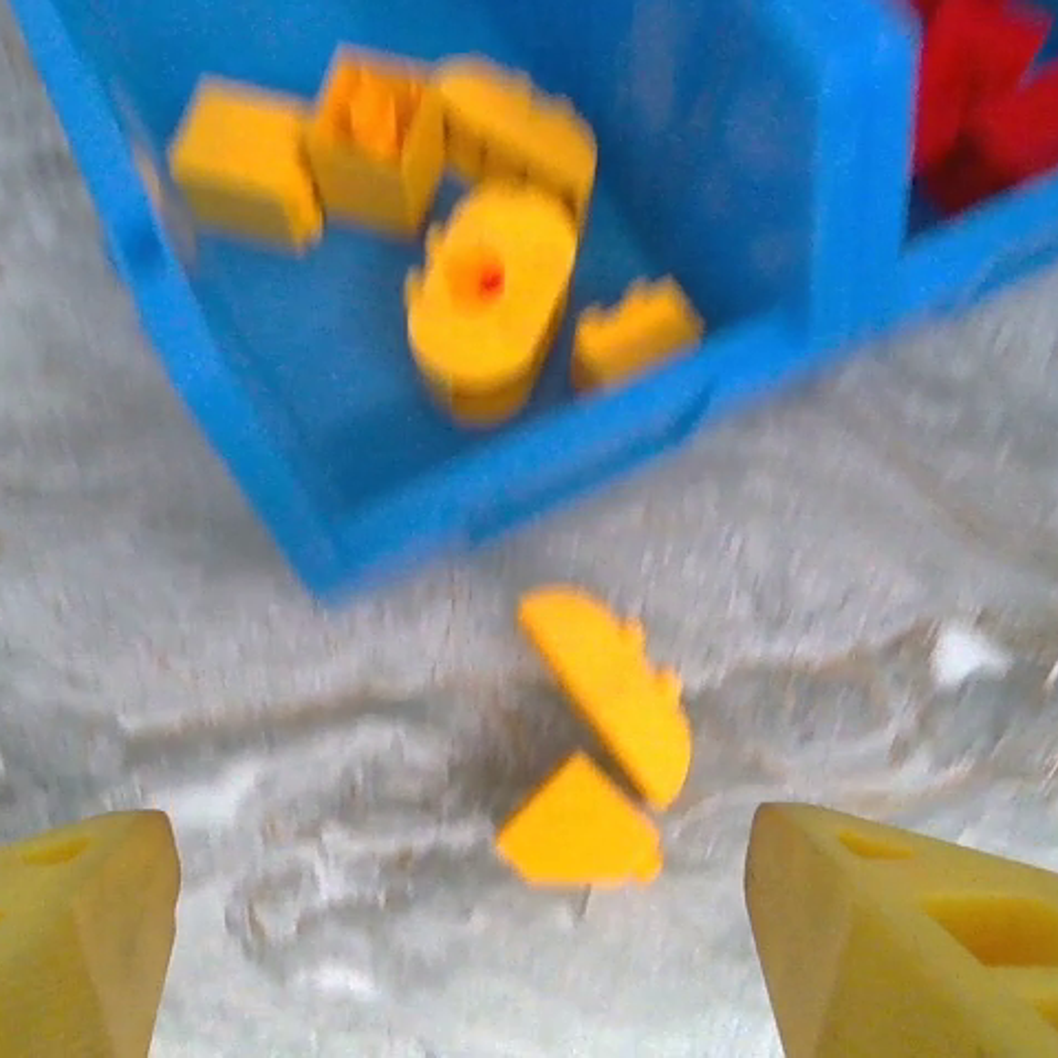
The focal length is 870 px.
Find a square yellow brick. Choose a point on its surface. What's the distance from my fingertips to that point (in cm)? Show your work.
Where the fingertips would meet: pixel (457, 855), depth ≈ 9.3 cm
Square yellow brick: pixel (241, 170), depth ≈ 26.5 cm
Forward = object depth − fingertip depth = 26.5 − 9.3 = 17.2 cm
Right of the fingertips ≈ -6.4 cm
Down from the fingertips ≈ -14.6 cm
Distance = √(forward² + right² + down²) = √(17.2² + (-6.4)² + (-14.6)²) = 23.5 cm
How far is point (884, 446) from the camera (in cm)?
26.7
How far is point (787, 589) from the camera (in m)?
0.258
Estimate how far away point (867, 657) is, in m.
0.252
